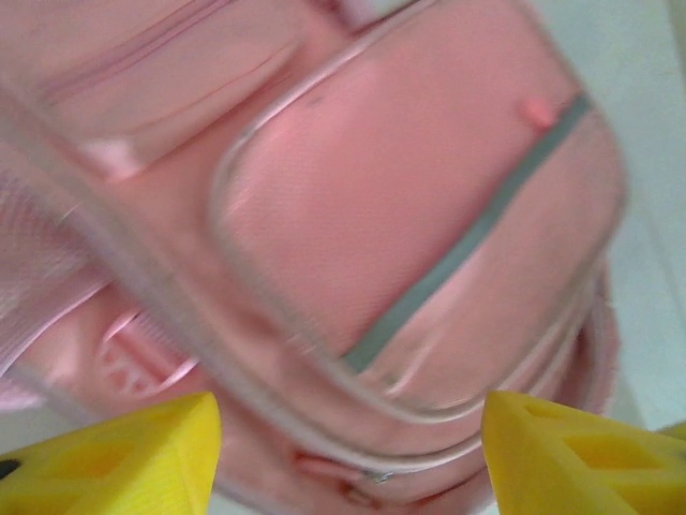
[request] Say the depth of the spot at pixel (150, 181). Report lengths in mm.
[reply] 152 mm
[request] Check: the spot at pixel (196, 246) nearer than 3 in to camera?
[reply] no
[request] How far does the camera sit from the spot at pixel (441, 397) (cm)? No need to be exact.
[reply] 17 cm
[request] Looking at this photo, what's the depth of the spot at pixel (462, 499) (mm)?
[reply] 191 mm
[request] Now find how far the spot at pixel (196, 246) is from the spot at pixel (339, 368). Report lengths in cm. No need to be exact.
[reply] 7 cm
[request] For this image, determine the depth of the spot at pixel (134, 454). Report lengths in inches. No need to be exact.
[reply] 3 in
